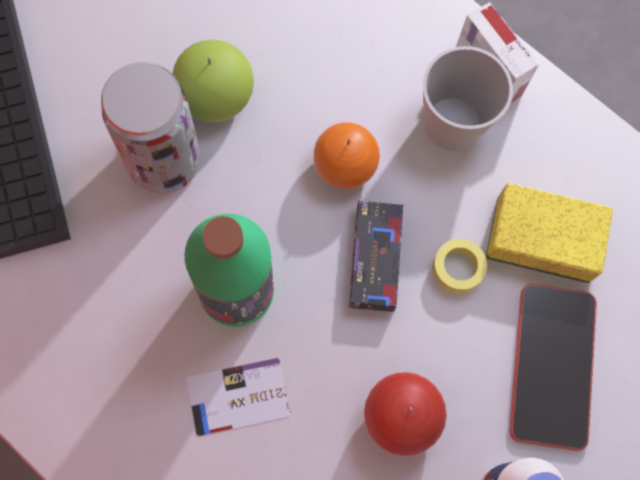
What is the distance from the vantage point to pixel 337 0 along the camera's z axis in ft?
3.120

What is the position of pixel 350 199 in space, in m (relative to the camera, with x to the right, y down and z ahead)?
(0.029, -0.039, 0.890)

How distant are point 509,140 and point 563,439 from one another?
0.955 ft

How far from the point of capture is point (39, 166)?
873mm

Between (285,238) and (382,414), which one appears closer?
(382,414)

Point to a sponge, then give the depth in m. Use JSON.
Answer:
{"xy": [549, 233], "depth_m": 0.846}

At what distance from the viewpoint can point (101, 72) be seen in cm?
92.0

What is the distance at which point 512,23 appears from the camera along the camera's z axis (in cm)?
166.5

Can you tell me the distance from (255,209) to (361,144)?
12.2 centimetres

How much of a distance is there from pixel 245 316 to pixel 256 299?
43mm

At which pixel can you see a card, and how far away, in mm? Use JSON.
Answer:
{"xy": [238, 396], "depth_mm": 833}

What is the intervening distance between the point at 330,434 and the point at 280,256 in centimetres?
17.1

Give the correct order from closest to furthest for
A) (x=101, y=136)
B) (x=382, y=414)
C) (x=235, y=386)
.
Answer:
(x=382, y=414)
(x=235, y=386)
(x=101, y=136)

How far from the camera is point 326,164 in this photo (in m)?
0.849

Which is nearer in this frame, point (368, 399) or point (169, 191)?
point (368, 399)

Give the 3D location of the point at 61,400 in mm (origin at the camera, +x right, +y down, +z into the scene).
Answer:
(-231, 144, 829)

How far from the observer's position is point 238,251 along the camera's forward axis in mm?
698

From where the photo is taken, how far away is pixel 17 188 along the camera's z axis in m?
0.866

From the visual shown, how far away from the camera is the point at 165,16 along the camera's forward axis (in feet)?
3.084
